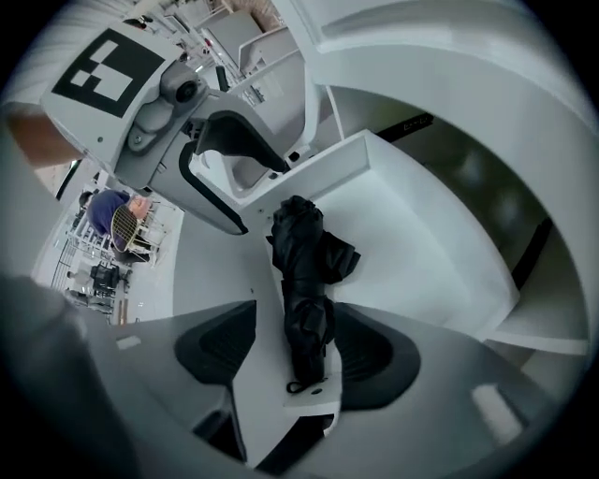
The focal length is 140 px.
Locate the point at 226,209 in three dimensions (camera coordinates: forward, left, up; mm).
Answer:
(131, 68, 28)

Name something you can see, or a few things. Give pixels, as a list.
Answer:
- open white drawer (348, 154)
- umbrella (302, 258)

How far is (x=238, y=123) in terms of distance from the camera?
12.5cm

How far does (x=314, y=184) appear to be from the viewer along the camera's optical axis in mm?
304

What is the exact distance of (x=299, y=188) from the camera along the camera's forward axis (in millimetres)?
303

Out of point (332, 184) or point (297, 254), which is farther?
point (332, 184)

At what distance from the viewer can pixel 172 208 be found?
6.516 feet

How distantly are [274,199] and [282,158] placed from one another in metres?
0.16

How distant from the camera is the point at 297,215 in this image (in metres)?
0.23

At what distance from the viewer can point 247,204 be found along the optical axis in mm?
301

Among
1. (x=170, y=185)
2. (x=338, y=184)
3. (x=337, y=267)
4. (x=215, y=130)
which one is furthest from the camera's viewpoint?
(x=338, y=184)

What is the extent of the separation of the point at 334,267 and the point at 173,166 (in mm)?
230

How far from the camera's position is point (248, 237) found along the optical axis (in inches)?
11.22

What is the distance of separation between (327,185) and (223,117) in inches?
9.70

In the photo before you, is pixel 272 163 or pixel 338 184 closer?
pixel 272 163

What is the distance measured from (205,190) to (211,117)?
0.259 feet

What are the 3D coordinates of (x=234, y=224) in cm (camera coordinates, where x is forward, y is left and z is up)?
(13.7, 6.1, 1.2)

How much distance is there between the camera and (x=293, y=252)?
0.21 metres
